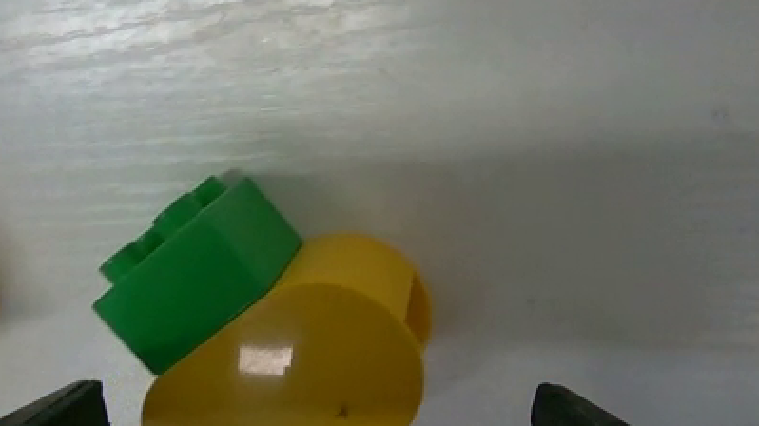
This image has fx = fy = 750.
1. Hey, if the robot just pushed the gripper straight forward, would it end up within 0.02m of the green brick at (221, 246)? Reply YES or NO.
NO.
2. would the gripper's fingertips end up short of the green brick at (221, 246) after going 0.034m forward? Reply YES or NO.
NO.
